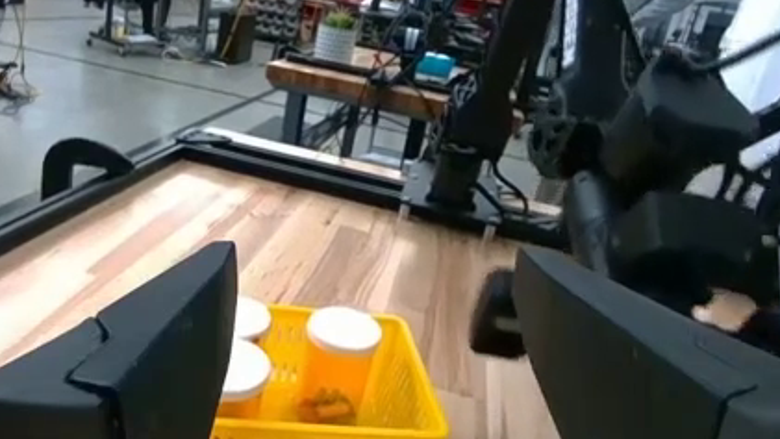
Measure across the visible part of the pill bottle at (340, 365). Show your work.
True size ≈ 3.8 cm
Edges: (307, 362), (369, 369)
Apparent size = √((369 - 307)² + (369 - 362)²) = 62 px
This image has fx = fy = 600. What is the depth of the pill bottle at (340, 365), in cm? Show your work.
Depth = focal length · true size / apparent size = 600 · 3.8 / 62 = 36.8 cm
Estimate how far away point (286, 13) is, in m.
4.68
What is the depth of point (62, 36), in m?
5.26
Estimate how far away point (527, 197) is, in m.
0.82
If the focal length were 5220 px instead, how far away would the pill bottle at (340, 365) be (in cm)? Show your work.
Depth = focal length · true size / apparent size = 5220 · 3.8 / 62 = 319.9 cm
